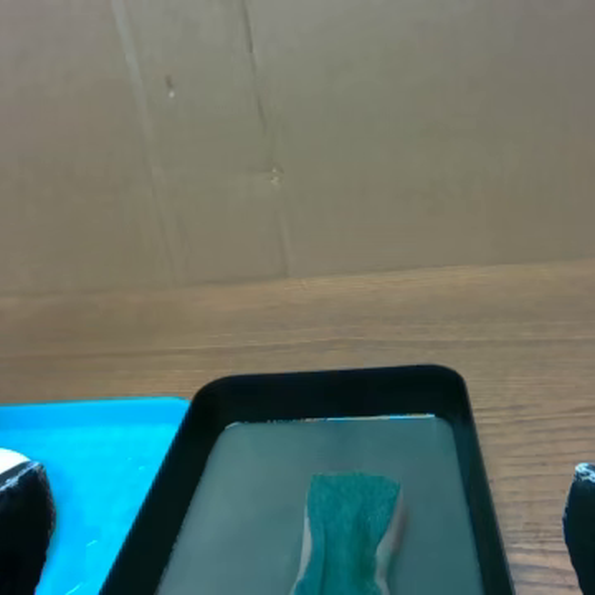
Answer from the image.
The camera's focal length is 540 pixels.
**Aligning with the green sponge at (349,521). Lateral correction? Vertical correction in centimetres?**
2.2 cm right; 15.1 cm down

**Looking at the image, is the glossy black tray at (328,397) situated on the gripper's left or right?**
Right

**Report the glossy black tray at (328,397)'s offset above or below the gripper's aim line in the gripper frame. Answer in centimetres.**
16.0 cm down

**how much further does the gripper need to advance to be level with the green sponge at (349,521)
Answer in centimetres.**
13.3 cm

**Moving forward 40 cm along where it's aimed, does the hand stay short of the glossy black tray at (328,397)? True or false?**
False

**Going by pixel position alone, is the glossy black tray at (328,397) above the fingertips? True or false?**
True

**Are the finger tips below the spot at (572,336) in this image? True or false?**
True

